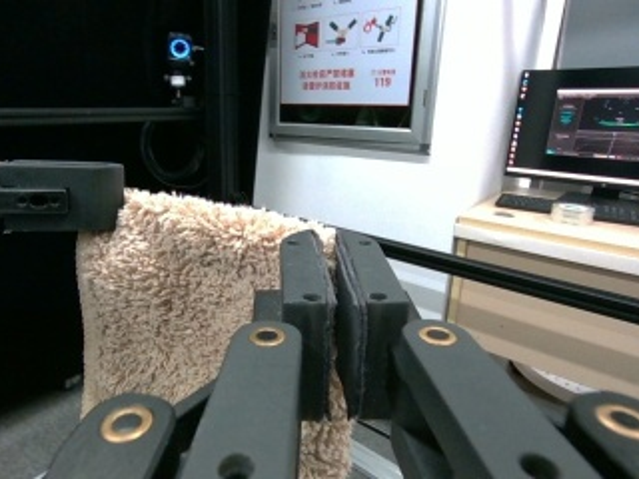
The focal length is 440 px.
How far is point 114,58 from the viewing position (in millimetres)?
1219

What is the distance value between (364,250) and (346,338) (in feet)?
0.08

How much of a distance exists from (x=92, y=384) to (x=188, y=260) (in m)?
0.07

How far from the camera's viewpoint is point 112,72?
48.06 inches

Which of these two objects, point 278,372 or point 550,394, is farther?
point 550,394

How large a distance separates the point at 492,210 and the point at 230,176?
0.84 metres

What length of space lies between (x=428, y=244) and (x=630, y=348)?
56.6cm

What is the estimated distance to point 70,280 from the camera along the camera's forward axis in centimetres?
142.6

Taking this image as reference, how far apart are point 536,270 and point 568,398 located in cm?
65.6

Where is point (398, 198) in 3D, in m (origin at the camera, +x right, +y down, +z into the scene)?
(0.246, -0.130, 1.396)

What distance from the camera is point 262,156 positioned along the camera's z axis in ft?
5.54

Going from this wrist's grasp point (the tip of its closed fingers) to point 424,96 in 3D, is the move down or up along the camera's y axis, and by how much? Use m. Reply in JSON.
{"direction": "up", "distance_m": 0.414}

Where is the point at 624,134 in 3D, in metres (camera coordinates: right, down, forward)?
(0.917, -0.317, 1.376)

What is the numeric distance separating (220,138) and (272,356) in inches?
55.38

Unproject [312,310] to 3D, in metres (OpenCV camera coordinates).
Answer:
(-0.001, 0.013, 0.078)

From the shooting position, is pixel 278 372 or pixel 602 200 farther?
pixel 602 200

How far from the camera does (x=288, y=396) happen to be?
0.185 feet

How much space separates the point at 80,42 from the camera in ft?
3.73

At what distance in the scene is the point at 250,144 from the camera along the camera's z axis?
147.1cm

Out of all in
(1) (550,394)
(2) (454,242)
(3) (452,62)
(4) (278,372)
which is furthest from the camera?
(1) (550,394)

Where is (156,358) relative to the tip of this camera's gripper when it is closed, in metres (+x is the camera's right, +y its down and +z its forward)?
(-0.065, 0.041, 0.055)

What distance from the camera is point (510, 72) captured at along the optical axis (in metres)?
1.46

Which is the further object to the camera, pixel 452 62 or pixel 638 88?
pixel 638 88

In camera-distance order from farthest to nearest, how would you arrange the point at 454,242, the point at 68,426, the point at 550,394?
the point at 550,394 > the point at 68,426 > the point at 454,242

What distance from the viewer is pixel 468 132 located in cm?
126.6

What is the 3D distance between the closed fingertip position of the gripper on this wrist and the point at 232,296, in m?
0.06

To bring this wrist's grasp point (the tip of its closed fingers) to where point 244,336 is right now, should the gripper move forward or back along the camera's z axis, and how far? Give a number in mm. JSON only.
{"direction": "back", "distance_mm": 42}
